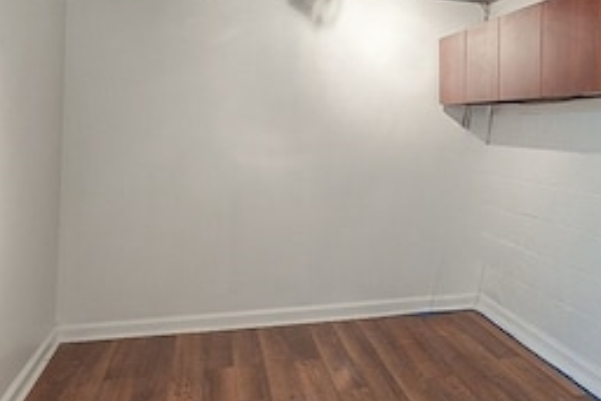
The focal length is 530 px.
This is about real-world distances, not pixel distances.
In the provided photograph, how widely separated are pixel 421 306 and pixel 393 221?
2.30 ft

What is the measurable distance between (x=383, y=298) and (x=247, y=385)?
1339 mm

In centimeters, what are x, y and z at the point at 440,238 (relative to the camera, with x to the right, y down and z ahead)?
(114, 26, 412)

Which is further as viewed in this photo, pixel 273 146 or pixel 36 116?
pixel 273 146

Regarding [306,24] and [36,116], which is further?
[306,24]

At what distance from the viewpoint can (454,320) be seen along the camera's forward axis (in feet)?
13.1

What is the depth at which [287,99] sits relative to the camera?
378 cm

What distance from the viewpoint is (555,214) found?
10.5ft

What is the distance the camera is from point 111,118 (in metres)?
3.62

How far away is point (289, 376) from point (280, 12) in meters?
2.37

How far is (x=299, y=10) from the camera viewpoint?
367 cm

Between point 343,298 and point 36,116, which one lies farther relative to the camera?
point 343,298

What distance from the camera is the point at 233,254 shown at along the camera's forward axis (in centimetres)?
390

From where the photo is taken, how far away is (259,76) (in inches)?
146

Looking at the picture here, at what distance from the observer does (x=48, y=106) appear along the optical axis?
10.7 feet

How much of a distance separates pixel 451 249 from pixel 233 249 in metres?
1.68

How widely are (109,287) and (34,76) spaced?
4.88 ft

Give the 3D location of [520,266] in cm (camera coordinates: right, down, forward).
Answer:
(156, 43, 360)

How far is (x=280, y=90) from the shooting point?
3760mm

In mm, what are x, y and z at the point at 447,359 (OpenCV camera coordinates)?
(954, 961, 3367)

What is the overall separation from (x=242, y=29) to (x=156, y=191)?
1.26 meters
